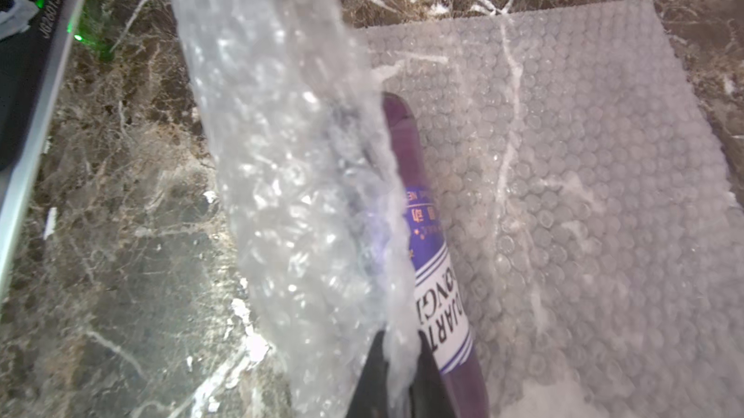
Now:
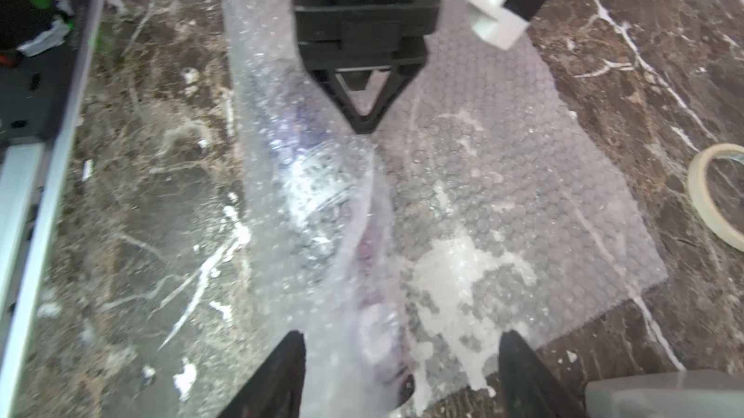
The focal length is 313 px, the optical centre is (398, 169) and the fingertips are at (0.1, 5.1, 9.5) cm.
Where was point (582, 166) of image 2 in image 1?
out of view
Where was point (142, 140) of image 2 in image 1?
[128, 183]
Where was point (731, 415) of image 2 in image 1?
out of view
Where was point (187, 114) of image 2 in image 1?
[191, 149]
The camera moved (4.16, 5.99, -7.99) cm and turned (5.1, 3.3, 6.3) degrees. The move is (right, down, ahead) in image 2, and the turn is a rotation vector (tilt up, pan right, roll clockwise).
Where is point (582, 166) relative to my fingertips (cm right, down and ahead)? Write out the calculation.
In image 1: out of view, so can't triangulate
Estimated depth ≈ 27.2 cm
Right of the camera = (x - centre x) × depth / focal length = (582 - 398) × 27.2 / 313 = 16.0 cm
Down from the camera = (y - centre y) × depth / focal length = (166 - 169) × 27.2 / 313 = -0.3 cm
From the fingertips = (right, down, depth) - fingertips = (16.0, -0.3, 27.2) - (0.1, 5.1, 9.5) = (15.9, -5.4, 17.7) cm
Would the fingertips close on that exact spot? no
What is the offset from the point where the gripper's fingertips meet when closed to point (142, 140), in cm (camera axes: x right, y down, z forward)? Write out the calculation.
In image 1: (128, 183)
Lens distortion: small
With the camera's turn undone = (128, 183) rotated by (-5.1, -3.3, -6.3) degrees = (96, 245)
Disparity in y = 245 - 140 = 105 px
Pixels from centre = 245 - 169 = 76 px
Depth = (focal length × move down - pixels from centre × move ahead) / disparity = (313 × 5.99 - 76 × (-7.99)) / 105 = (1874.87 - (-607.24)) / 105 = 2482.11 / 105 = 23.6 cm
Right of the camera ≈ -19.4 cm
Down from the camera ≈ -2.0 cm
From the fingertips = (right, down, depth) - fingertips = (-19.4, -2.0, 23.6) - (0.1, 5.1, 9.5) = (-19.5, -7.1, 14.1) cm
Would the fingertips close on that exact spot? no
